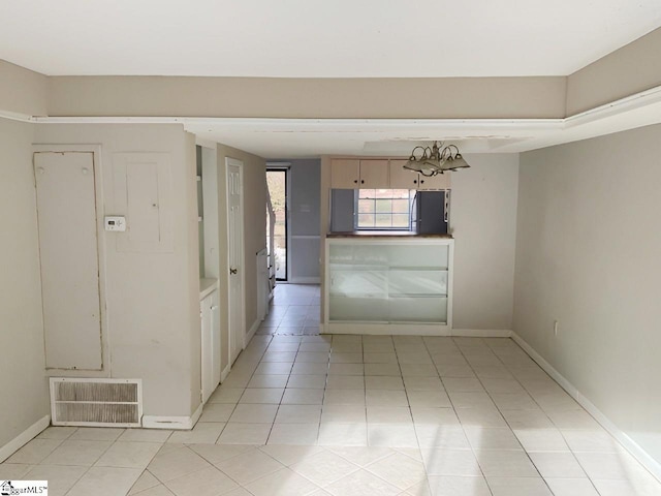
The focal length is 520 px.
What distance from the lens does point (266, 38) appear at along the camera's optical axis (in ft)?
7.66

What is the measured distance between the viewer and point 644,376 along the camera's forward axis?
306cm

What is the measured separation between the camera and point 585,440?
3.36 metres

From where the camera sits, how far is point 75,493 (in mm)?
2758

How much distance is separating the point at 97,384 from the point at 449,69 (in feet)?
9.78

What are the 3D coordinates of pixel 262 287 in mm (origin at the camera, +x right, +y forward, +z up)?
(-821, 6332, -482)

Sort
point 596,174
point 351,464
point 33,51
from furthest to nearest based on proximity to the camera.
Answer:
1. point 596,174
2. point 351,464
3. point 33,51

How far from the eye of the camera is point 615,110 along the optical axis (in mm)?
2543

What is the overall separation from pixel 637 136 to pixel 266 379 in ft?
10.6

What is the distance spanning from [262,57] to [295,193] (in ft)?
18.9

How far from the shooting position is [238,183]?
15.8 feet

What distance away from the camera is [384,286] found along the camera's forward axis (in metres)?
5.77

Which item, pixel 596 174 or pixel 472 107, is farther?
pixel 596 174

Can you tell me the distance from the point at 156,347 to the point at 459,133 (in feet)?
8.01

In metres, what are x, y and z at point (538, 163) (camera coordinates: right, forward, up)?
(1.94, 4.87, 0.79)

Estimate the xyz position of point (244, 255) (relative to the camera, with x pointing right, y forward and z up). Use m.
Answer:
(-0.84, 5.11, -0.08)

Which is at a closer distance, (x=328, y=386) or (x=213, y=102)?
(x=213, y=102)

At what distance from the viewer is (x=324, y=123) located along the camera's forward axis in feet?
10.3

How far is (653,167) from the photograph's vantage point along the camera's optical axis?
301cm

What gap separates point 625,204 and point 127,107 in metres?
3.17

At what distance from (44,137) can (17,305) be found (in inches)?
41.6

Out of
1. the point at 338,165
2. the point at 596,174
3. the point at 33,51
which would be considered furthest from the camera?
the point at 338,165

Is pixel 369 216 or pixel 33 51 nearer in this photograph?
pixel 33 51
